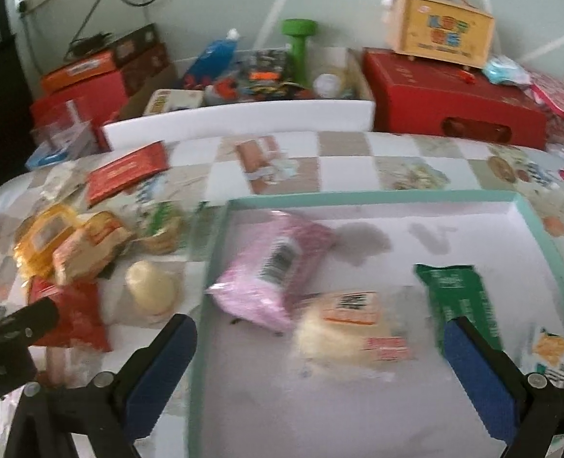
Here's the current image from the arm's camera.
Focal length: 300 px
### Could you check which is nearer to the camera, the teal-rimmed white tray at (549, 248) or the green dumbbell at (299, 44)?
The teal-rimmed white tray is closer to the camera.

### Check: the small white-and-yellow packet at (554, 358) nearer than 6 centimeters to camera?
No.

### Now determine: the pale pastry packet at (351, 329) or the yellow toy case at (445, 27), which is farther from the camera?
The yellow toy case, it's more distant.

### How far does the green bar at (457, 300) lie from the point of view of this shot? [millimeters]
The green bar at (457, 300) sits about 169 millimeters away.

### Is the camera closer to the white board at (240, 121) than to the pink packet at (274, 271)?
No.

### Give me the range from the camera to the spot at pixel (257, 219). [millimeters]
Somewhere near 266 millimeters.

